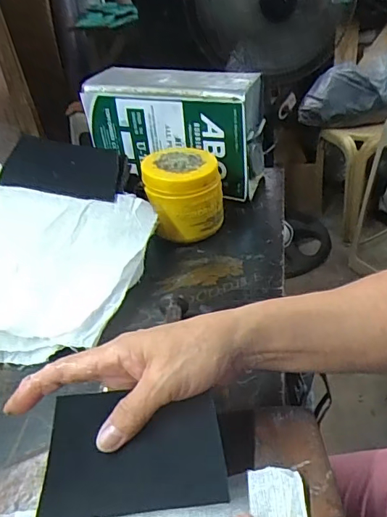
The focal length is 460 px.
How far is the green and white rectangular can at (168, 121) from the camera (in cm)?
66.7
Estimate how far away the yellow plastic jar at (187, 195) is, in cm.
59.6
